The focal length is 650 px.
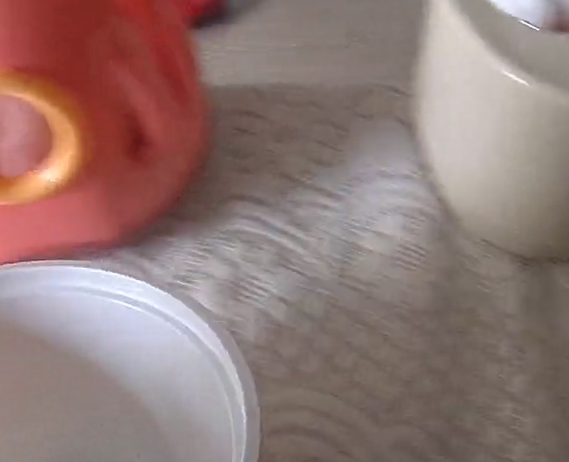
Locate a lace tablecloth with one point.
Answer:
(476, 392)

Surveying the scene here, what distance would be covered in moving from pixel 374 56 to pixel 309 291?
0.883 meters

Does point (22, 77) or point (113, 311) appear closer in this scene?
point (113, 311)

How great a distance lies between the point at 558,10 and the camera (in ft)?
0.782

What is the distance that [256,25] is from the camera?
113.6 centimetres

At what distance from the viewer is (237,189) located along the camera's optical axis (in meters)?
0.311

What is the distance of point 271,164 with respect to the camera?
320 mm

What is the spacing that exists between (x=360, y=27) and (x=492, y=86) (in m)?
0.956

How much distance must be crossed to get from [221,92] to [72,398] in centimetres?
23.5

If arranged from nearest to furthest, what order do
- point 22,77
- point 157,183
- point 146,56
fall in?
point 22,77
point 146,56
point 157,183

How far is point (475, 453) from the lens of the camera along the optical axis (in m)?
0.225

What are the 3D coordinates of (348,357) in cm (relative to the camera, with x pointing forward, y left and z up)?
(25.2, -2.6, -4.9)

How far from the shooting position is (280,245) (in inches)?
11.32

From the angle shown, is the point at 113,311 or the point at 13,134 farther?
the point at 13,134

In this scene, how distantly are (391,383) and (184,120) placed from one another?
15.4cm

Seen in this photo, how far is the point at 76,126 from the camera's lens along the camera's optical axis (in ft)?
0.780

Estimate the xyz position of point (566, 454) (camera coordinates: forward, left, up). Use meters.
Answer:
(0.223, -0.112, -0.080)

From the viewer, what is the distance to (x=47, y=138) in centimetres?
23.6
